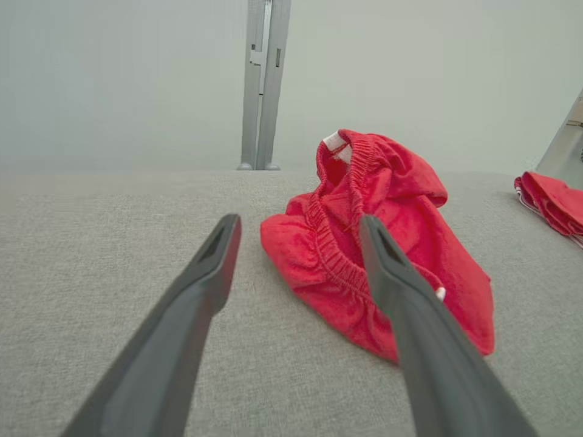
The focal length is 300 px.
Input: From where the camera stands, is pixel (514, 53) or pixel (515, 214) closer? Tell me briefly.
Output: pixel (515, 214)
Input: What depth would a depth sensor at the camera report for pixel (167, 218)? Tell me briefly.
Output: The depth is 294 mm.
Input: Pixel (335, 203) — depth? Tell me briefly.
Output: Somewhere near 234 mm.
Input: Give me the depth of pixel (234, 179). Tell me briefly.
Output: Somewhere near 395 mm.
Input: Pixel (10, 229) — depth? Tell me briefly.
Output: It's 255 mm away.
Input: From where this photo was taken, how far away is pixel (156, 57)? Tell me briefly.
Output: Pixel (156, 57) sits about 552 mm away.
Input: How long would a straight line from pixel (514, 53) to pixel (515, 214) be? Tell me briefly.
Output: Roughly 595 mm in a straight line.
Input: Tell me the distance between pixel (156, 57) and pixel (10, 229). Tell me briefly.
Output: Roughly 440 mm in a straight line.
